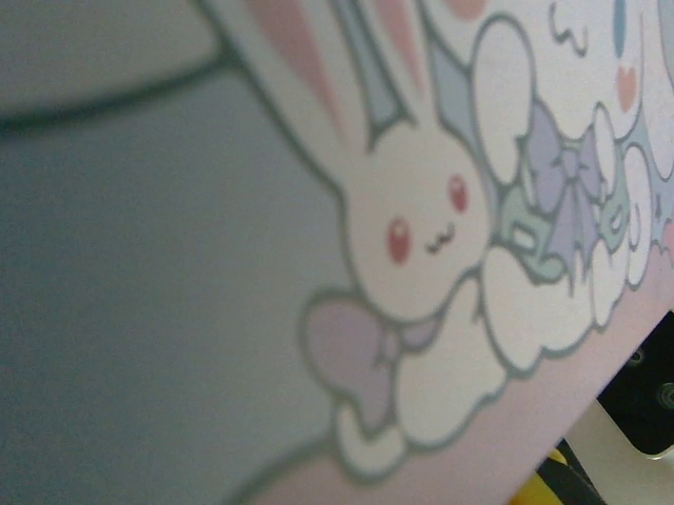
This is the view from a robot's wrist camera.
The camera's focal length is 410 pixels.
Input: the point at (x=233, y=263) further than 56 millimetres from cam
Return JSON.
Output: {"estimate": false}
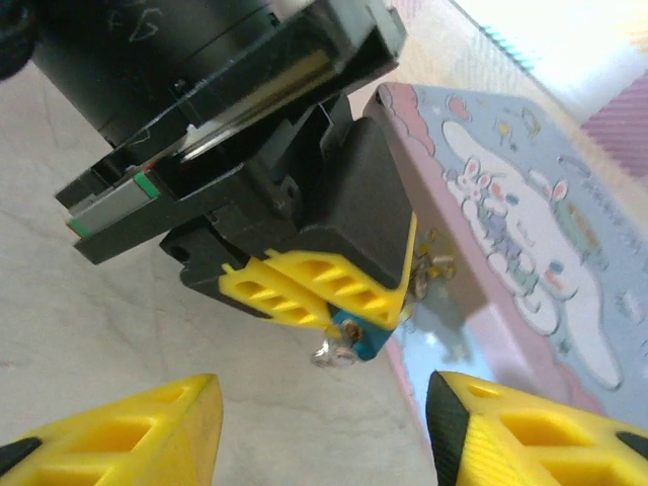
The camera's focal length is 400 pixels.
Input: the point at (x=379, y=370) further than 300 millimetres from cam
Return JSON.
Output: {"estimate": false}
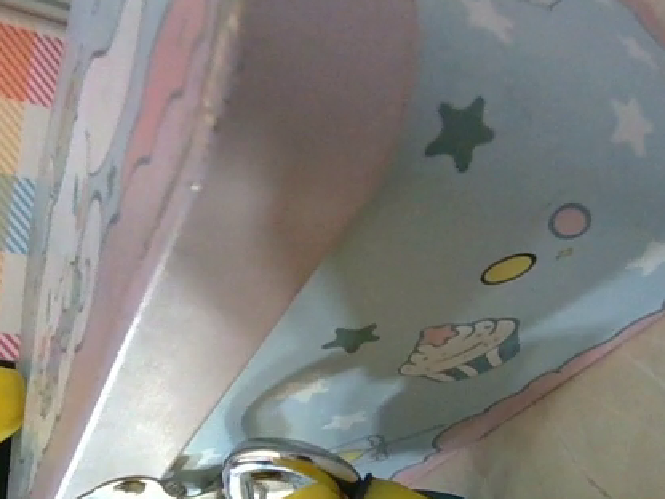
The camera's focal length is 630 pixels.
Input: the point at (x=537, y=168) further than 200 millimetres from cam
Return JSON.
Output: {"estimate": false}
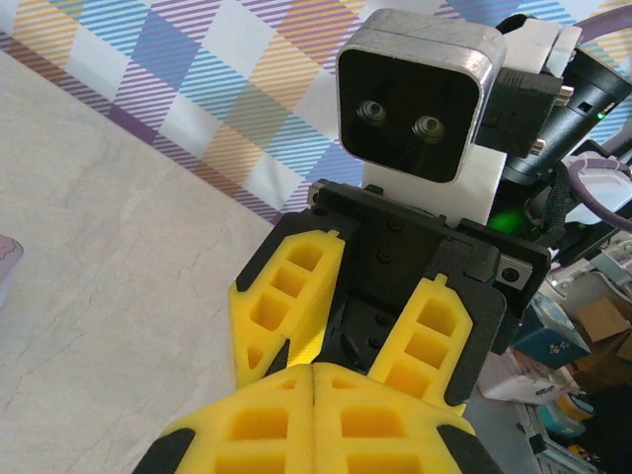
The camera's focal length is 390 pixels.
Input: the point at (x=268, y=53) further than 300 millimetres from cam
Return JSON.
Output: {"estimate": true}
